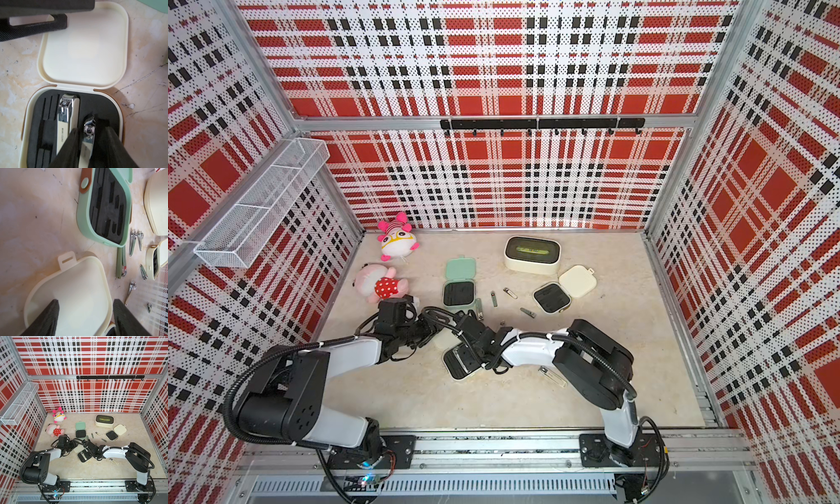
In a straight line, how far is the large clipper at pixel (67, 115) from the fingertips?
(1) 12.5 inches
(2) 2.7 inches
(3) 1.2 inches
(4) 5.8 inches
(3)
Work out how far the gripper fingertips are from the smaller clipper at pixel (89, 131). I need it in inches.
0.2 inches.
